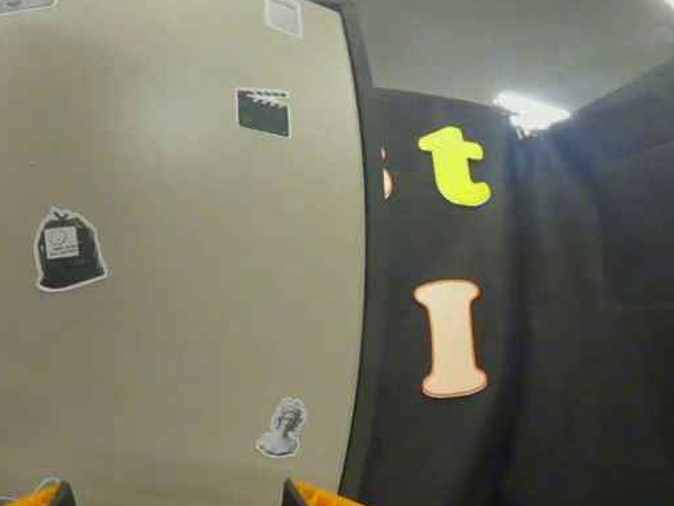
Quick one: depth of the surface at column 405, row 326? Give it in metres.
That's 0.952 metres.
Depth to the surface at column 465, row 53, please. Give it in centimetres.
It's 130.6 centimetres away.
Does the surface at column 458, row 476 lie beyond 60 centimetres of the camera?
yes
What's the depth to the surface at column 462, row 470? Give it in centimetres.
Looks like 87.6 centimetres.
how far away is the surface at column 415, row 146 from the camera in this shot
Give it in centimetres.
Somewhere near 121.0 centimetres.
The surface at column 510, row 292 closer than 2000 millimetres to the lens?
yes
